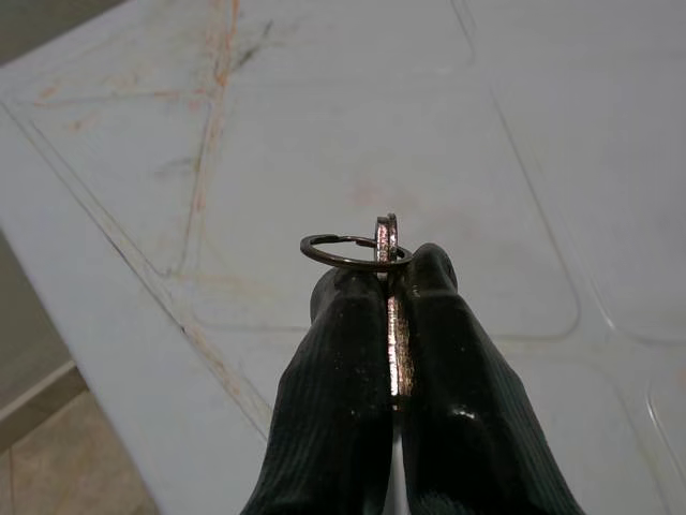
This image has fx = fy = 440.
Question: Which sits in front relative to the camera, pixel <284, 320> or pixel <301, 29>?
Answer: pixel <284, 320>

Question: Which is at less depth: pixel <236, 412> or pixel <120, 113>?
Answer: pixel <236, 412>

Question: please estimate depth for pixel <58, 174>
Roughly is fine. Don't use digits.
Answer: one hundred sixty-six millimetres

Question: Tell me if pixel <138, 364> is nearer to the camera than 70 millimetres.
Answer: no

